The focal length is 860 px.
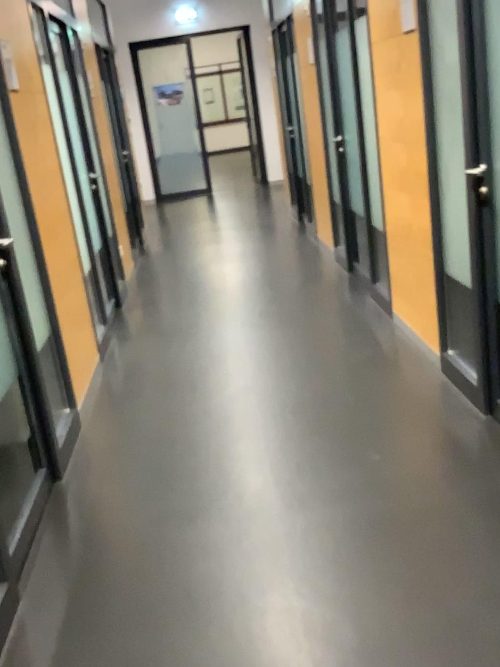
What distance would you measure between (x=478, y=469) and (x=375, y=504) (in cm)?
45

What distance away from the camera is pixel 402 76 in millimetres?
4390

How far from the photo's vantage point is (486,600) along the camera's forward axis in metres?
2.36

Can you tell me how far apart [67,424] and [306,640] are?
2.12 m

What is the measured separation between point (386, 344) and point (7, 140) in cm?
228

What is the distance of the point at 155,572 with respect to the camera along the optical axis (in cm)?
273

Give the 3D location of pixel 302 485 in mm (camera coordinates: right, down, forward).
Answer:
(200, 572, 3217)

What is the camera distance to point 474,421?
142 inches

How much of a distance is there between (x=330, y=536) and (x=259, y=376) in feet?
5.70

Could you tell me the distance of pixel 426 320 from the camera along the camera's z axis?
449 cm

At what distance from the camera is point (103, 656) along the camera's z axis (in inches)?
91.6

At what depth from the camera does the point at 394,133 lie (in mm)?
4590

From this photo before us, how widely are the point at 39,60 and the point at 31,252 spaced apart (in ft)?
3.59

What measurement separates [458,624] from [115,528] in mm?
1323

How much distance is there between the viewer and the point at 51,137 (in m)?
4.20

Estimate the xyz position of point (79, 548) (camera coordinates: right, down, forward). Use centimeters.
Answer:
(-60, 75, 296)

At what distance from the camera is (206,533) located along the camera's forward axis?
2.95m

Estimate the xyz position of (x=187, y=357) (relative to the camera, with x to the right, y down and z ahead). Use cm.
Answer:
(-36, 14, 494)
